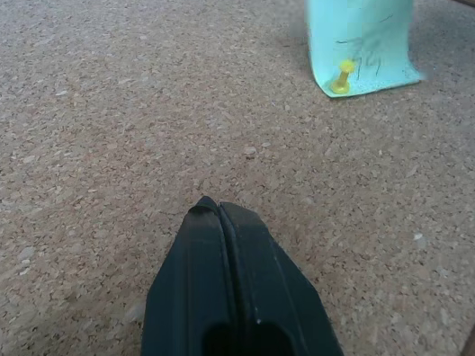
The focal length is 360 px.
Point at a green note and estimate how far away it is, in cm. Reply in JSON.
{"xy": [360, 4], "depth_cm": 14.1}
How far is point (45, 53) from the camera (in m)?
0.155
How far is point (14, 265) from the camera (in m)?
0.093
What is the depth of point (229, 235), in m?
0.080
